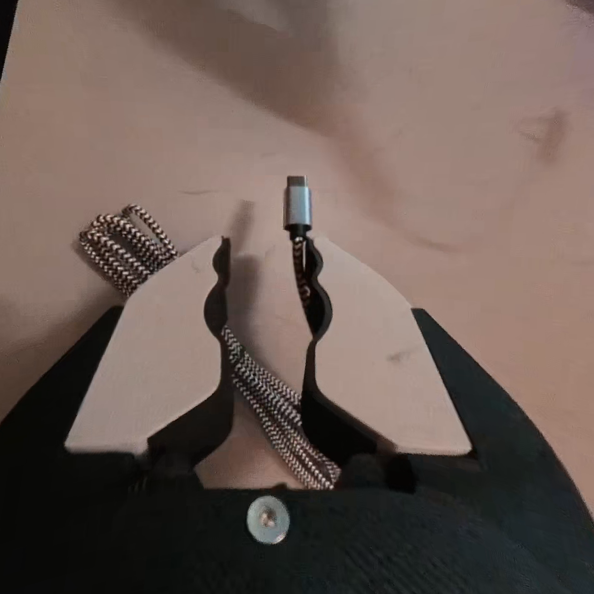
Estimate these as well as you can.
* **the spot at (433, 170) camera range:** 21.0 cm.
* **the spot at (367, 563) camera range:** 5.0 cm.
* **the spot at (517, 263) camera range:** 23.6 cm.
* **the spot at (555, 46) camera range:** 23.8 cm.
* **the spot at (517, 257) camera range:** 23.6 cm.
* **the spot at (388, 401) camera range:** 7.5 cm.
